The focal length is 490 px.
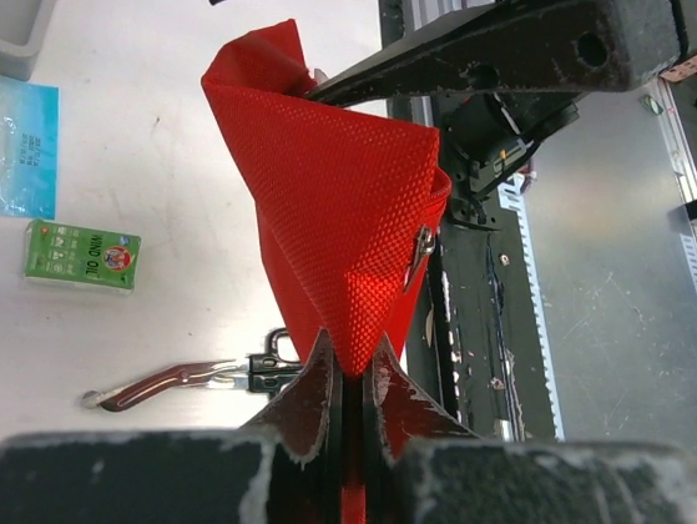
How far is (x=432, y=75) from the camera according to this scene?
0.136m

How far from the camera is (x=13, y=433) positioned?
25.6cm

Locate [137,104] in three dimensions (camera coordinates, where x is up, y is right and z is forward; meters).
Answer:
(0.113, -0.151, 0.354)

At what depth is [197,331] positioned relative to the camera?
321mm

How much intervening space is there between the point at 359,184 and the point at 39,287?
0.265 m

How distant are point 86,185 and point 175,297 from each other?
9.2cm

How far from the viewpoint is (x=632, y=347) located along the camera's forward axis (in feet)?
1.794

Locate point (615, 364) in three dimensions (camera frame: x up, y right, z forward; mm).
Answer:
(-113, 294, 521)

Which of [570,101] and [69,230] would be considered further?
[570,101]

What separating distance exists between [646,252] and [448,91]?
61.5 centimetres

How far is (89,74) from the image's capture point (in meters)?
0.344

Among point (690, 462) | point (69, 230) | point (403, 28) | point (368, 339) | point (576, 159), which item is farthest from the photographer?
point (576, 159)

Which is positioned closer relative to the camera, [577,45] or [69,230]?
[577,45]

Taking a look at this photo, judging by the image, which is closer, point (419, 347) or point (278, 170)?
point (278, 170)

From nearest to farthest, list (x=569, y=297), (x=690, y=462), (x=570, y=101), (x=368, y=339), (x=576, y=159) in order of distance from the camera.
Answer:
1. (x=690, y=462)
2. (x=368, y=339)
3. (x=570, y=101)
4. (x=569, y=297)
5. (x=576, y=159)

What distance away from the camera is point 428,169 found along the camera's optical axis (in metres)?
0.091

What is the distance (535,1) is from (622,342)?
532mm

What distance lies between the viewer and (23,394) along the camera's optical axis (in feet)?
0.865

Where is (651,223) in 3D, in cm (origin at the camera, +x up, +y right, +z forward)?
(5.3, 42.0, 66.0)

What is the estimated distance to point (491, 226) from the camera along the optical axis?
1.592 ft

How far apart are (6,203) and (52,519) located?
1.052 ft

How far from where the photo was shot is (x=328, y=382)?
0.325 feet

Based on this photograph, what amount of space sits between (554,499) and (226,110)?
0.350ft
